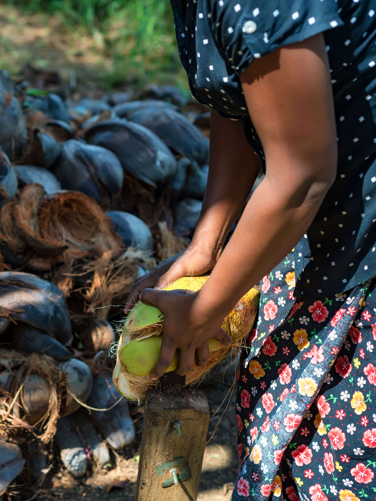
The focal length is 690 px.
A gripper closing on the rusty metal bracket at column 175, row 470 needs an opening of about 56 millimeters.
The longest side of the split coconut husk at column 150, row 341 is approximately 258 millimeters.
